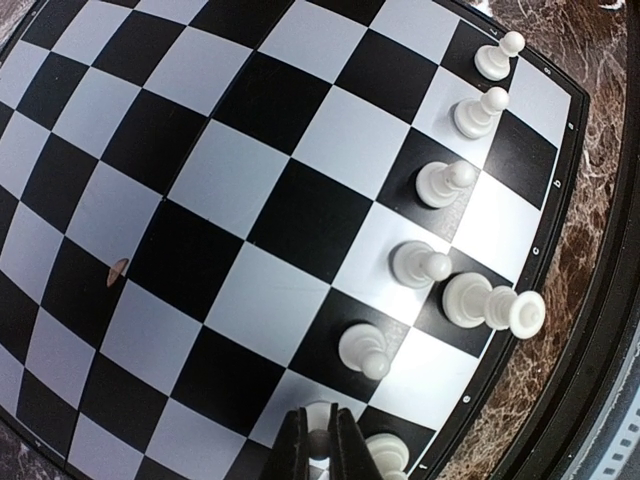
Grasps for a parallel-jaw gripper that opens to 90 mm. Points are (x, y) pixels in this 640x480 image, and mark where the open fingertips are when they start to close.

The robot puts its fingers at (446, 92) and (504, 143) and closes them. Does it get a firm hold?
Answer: Yes

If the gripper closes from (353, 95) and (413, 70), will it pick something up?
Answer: No

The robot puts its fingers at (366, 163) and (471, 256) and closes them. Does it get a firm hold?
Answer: No

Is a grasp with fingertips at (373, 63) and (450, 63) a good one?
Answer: No

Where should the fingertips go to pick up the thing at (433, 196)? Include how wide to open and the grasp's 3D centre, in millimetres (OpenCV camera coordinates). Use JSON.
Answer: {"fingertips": [[397, 186], [478, 179]], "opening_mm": 31, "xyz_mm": [43, -20, 108]}

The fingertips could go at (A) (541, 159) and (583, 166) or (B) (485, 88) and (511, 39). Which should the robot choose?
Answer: B

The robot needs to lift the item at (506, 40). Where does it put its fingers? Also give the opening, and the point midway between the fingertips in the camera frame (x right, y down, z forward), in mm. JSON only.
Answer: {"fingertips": [[471, 58], [524, 72]], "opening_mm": 26, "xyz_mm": [75, -71, 111]}

